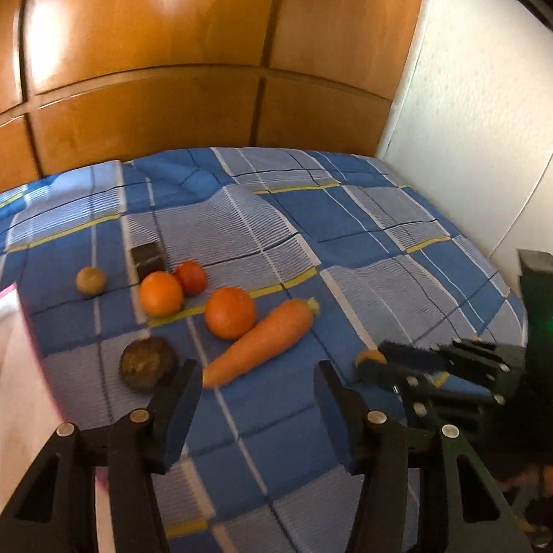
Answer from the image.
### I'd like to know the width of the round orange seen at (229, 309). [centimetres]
3.7

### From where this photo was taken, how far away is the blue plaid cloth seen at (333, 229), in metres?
0.317

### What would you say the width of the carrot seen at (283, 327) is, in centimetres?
2.5

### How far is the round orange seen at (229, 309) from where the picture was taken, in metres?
0.185

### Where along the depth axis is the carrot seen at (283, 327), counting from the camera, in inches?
7.4

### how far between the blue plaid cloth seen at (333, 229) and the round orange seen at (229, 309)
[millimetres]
200

